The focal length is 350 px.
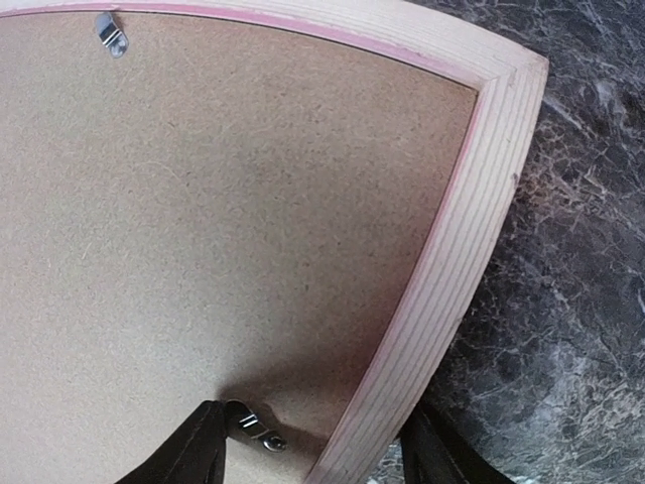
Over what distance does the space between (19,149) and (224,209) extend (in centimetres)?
10.9

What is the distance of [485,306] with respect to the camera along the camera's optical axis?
90 mm

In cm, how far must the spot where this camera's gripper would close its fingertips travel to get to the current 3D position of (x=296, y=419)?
0.7

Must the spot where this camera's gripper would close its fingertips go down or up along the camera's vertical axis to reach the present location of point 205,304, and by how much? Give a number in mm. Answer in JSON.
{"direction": "up", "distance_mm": 34}

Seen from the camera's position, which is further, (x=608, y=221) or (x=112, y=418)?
(x=112, y=418)

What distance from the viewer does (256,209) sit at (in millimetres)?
93

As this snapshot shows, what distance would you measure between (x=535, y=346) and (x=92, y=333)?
152mm

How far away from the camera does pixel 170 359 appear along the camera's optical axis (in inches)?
4.02

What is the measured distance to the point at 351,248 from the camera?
0.09 m

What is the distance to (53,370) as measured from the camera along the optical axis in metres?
0.12

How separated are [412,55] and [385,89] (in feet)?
0.04

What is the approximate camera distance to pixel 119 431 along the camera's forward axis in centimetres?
11.0

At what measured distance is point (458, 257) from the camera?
0.08 metres

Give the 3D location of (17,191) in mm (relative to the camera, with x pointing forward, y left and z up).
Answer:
(111, 129, 22)

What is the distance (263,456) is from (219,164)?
9.5 cm

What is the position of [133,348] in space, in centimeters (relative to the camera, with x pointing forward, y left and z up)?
(10.5, 6.2, -3.6)

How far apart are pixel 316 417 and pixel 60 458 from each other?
0.15 meters

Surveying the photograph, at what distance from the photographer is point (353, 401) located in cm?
9.1

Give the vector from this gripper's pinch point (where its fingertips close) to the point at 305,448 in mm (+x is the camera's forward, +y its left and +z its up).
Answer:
(5, 3, -14)

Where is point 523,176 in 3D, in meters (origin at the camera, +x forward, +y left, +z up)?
(0.085, -0.060, 0.019)

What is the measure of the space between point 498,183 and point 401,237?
0.03 meters

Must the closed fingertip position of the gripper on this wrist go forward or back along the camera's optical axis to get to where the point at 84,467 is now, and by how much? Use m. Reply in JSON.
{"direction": "forward", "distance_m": 0.027}

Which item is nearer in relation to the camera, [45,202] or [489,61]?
[489,61]

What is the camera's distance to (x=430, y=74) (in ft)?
0.27
